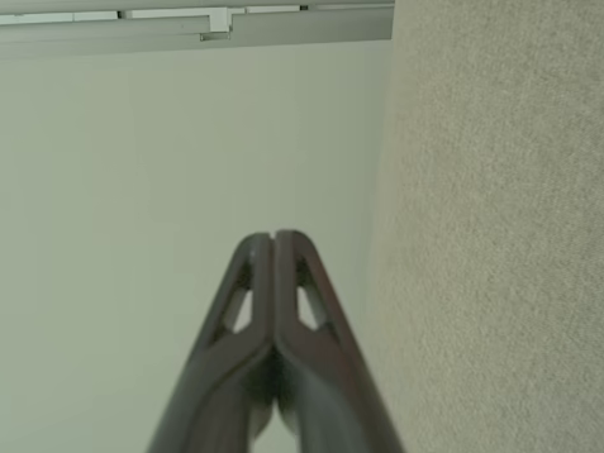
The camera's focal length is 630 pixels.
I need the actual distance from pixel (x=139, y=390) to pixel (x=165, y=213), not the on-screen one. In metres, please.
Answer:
0.340 m
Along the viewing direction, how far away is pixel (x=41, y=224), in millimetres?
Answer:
768 mm
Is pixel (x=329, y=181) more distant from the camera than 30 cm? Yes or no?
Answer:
yes
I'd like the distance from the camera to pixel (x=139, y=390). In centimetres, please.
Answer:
96.0 cm
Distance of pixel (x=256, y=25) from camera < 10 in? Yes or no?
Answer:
no
